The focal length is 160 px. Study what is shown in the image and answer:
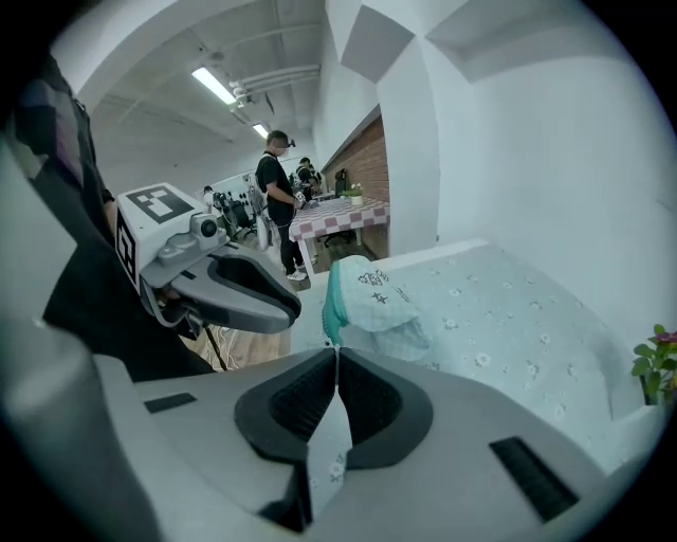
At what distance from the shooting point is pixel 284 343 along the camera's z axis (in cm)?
115.8

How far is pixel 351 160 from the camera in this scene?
1895mm

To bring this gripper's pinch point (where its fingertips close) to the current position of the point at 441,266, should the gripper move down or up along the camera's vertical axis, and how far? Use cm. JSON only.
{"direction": "up", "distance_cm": 5.9}

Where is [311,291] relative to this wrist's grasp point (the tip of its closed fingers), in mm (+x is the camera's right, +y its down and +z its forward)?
(-55, 2, 268)

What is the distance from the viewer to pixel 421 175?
516mm

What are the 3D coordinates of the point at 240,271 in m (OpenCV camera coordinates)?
(-0.101, 0.003, 0.151)

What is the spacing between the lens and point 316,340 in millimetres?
258

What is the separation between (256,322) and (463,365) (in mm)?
264

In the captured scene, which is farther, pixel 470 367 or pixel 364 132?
pixel 364 132

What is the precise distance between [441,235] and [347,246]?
6.656ft

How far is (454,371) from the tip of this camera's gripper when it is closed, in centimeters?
19.8

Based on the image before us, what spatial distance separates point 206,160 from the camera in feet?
12.723

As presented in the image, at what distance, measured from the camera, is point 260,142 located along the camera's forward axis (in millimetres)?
4076

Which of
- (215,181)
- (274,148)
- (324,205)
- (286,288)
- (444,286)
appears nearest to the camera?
(286,288)

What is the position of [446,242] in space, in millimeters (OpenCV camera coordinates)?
(428, -100, 549)

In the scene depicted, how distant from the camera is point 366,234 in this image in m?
2.122

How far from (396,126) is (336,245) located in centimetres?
211.7

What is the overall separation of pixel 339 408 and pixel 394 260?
1.206 feet

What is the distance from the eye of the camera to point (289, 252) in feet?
5.912

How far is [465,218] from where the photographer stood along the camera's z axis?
1.651 ft

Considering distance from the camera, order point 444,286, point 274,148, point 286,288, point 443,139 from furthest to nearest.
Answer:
point 274,148
point 443,139
point 444,286
point 286,288

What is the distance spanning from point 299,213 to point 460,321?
61.29 inches

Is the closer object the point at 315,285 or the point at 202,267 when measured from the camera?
the point at 202,267

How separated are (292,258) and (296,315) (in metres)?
1.835

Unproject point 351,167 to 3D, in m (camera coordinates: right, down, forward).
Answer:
(0.196, -1.387, 1.980)

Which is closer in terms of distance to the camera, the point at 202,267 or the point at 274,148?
the point at 202,267

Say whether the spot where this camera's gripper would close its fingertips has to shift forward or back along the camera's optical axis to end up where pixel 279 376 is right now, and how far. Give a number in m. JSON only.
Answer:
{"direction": "back", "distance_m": 0.040}
